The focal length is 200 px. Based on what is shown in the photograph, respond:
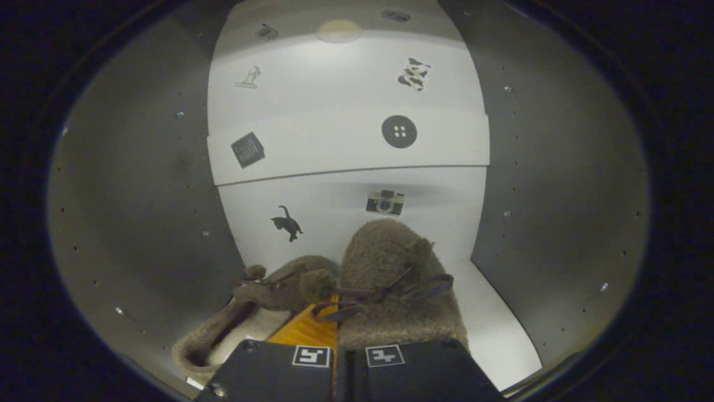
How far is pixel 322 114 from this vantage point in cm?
20.0

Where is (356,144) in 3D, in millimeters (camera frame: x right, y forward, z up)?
(0, 213, 70)

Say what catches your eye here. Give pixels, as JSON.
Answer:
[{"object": "white shelf floor", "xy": [497, 335]}]

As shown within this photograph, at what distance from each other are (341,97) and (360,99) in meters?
0.02

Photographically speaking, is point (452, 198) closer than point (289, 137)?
No

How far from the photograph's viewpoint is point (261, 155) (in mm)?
211

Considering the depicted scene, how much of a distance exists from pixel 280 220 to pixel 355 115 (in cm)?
17.0

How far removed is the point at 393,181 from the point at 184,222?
241mm

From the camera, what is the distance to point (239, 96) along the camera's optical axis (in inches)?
7.29

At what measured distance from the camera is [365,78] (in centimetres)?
18.9

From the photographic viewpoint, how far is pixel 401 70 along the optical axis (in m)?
0.19

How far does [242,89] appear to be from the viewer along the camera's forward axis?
18.3cm

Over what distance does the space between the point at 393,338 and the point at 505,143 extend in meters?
0.25

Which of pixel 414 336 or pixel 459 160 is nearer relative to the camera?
pixel 414 336

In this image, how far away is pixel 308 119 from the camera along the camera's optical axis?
201 mm

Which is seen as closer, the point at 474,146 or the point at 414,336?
the point at 414,336

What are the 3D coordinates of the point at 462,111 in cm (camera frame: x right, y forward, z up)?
(12.9, 20.2, 12.5)

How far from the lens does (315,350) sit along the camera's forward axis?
2.31 inches
